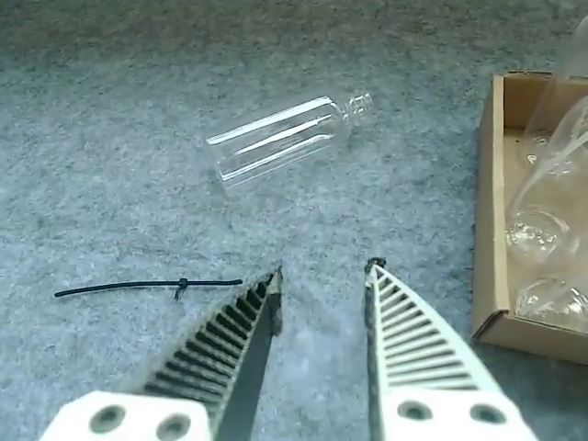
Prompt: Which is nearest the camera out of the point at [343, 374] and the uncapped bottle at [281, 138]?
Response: the point at [343, 374]

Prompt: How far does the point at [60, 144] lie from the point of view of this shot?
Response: 12.1 inches

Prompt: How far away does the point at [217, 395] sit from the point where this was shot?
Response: 3.4 inches

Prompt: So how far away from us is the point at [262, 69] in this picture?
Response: 13.1 inches

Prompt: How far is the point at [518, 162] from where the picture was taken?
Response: 10.2 inches

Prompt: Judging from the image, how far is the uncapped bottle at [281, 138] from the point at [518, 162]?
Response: 6.0 inches

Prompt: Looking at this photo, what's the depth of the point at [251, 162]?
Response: 11.1 inches

